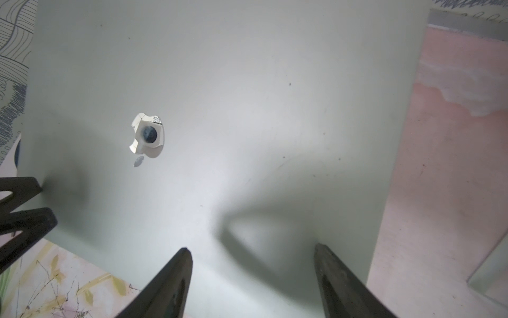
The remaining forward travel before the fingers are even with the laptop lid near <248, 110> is 5 cm.
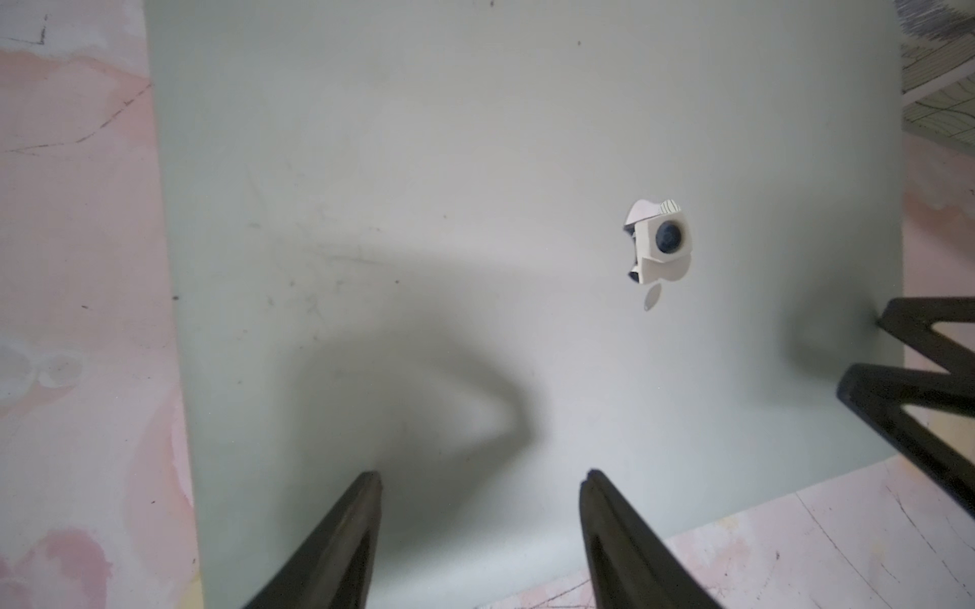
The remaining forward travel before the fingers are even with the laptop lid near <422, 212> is 4 cm.
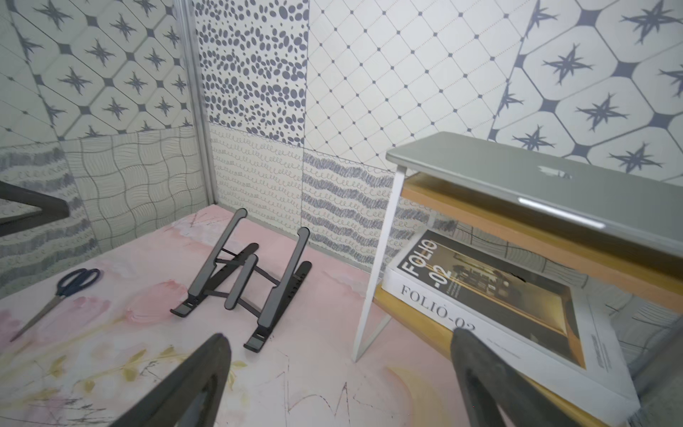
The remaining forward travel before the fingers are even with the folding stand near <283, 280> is 32 cm.
